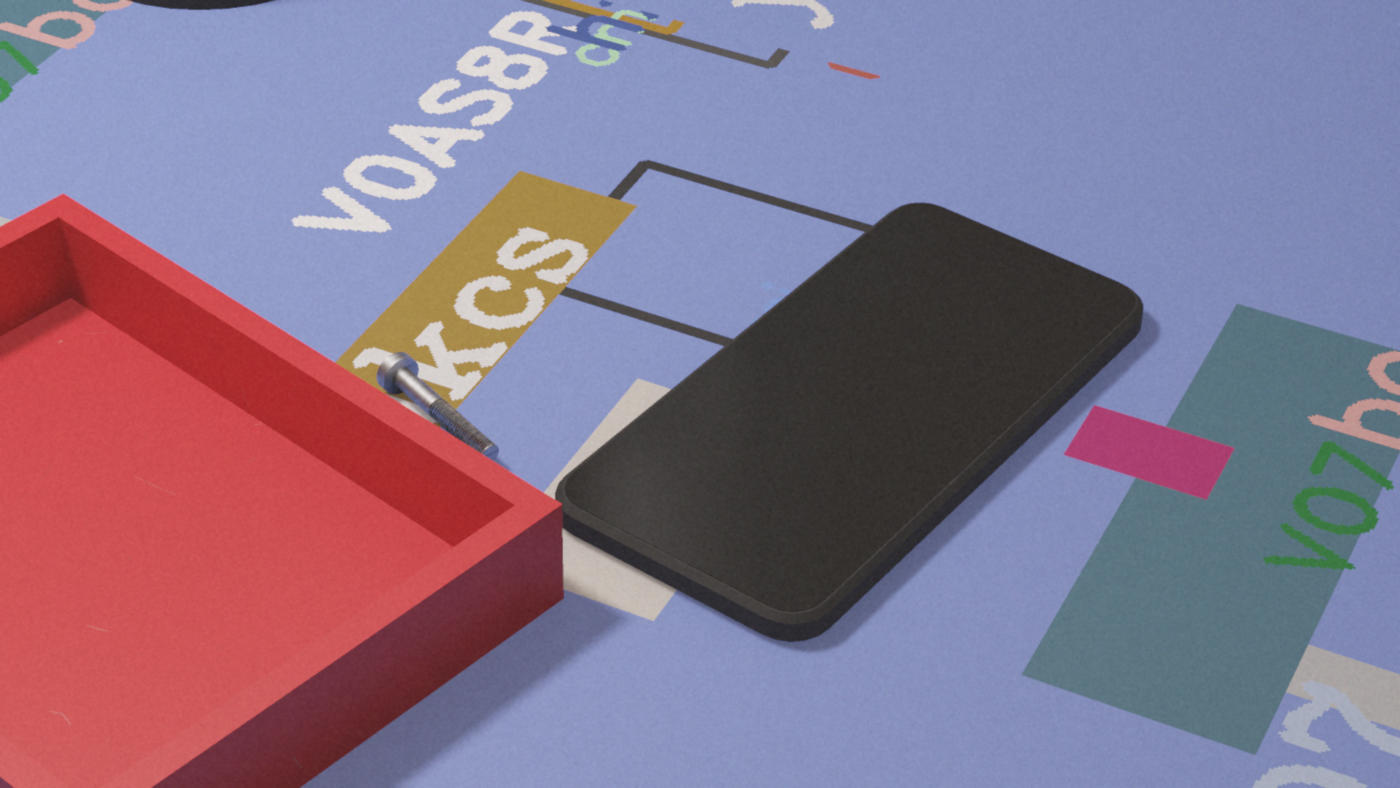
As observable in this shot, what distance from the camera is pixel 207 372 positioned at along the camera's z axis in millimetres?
654

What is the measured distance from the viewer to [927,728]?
58.1 centimetres

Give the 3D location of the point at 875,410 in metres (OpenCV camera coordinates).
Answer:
(0.039, 0.004, 0.646)

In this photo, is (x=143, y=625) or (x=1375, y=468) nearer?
(x=143, y=625)

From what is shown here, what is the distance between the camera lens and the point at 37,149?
0.735 meters

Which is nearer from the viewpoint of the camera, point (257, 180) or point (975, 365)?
point (975, 365)

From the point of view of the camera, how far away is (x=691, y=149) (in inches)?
29.12

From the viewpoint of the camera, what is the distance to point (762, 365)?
0.658m

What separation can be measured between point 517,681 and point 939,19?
10.90 inches

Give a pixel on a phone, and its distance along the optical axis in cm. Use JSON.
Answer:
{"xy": [849, 419], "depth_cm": 64.3}

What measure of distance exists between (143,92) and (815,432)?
22.4 centimetres

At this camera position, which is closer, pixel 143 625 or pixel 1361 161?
pixel 143 625

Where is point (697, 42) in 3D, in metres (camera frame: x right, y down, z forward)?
(-0.001, -0.094, 0.780)

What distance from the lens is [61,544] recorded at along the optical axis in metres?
0.615

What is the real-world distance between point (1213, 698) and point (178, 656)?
0.689ft

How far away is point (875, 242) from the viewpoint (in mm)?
695

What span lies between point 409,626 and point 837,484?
0.349 feet

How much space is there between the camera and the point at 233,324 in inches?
25.08
